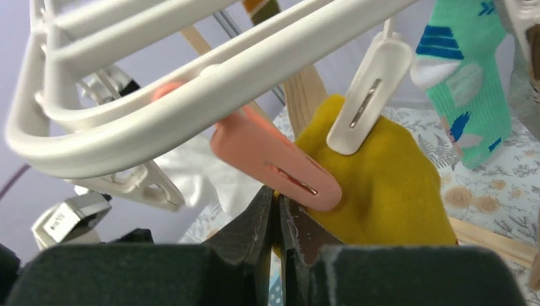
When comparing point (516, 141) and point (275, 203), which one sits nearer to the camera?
point (275, 203)

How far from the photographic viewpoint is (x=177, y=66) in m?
0.831

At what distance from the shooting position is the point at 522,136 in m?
0.482

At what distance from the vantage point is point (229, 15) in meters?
0.861

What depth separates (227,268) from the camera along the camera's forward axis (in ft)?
0.135

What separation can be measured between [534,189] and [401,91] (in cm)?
32.7

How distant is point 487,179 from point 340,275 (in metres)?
0.553

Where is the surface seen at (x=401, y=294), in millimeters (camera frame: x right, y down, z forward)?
(13, 14, 30)

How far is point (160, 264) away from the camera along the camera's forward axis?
0.033 m

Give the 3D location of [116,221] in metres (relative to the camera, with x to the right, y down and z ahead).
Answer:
(-0.399, 0.180, 0.811)

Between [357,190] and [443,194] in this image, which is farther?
[443,194]

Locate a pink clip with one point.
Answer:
(272, 159)

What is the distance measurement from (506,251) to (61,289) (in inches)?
20.01

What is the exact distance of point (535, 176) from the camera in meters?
0.435

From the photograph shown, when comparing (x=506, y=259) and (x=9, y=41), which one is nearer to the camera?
(x=506, y=259)

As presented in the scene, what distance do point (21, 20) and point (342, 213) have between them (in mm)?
790

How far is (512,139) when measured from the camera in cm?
48.9

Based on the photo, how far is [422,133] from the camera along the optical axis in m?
0.606
